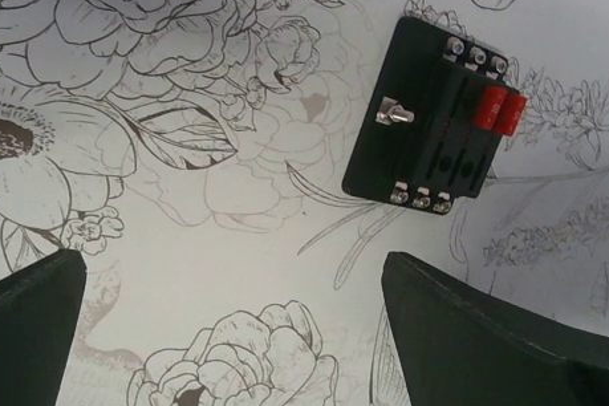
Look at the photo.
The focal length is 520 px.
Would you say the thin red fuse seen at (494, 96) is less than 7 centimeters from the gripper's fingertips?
no

